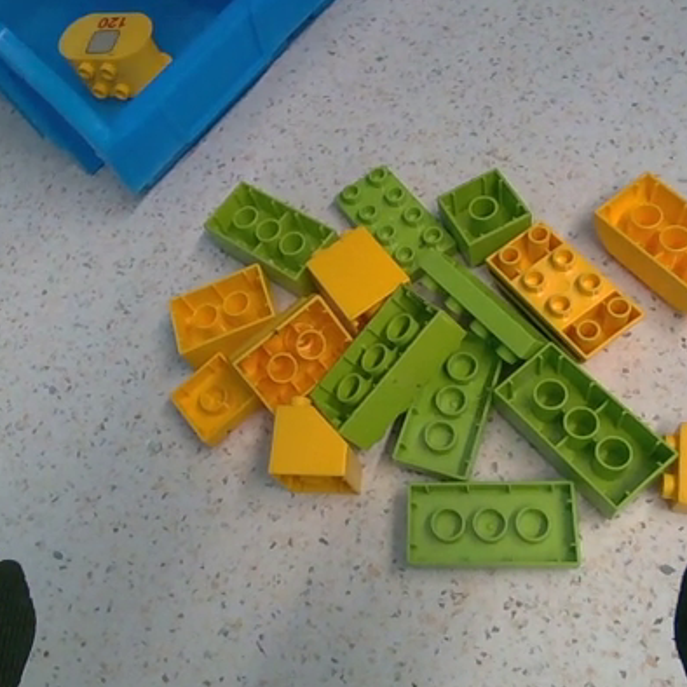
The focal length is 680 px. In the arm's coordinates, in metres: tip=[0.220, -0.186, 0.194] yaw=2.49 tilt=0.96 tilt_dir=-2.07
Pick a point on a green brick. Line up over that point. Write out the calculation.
Green brick: at (466, 525)
Going straight down, the gripper lands at: (459, 663)
Error right in the picture ~ 0.007 m
Error up in the picture ~ 0.049 m
Picture right, in the arm's axes = (cos(yaw), sin(yaw)) = (cos(2.49), sin(2.49)) = (-0.795, 0.606)
Picture up, in the arm's axes = (-sin(yaw), cos(yaw)) = (-0.606, -0.795)
Move = error right * picture right + error up * picture up = 0.007 * (-0.795, 0.606) + 0.049 * (-0.606, -0.795) = (-0.035, -0.035) m
Goal = tip + move = (0.220, -0.186) + (-0.035, -0.035) = (0.185, -0.221) m
Distance to move = sqrt((-0.035)**2 + (-0.035)**2) = 0.049 m
Lined up to begin with (within 0.02 m)? 0.049 >= 0.02, so no
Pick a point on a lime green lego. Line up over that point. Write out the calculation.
Lime green lego: at (372, 386)
Going straight down, the gripper lands at: (459, 663)
Error right in the picture ~ -0.027 m
Error up in the picture ~ 0.103 m
Picture right, in the arm's axes = (cos(yaw), sin(yaw)) = (cos(2.49), sin(2.49)) = (-0.795, 0.606)
Picture up, in the arm's axes = (-sin(yaw), cos(yaw)) = (-0.606, -0.795)
Move = error right * picture right + error up * picture up = -0.027 * (-0.795, 0.606) + 0.103 * (-0.606, -0.795) = (-0.041, -0.098) m
Goal = tip + move = (0.220, -0.186) + (-0.041, -0.098) = (0.179, -0.284) m
Distance to move = sqrt((-0.041)**2 + (-0.098)**2) = 0.106 m
Lined up to begin with (within 0.02 m)? 0.106 >= 0.02, so no
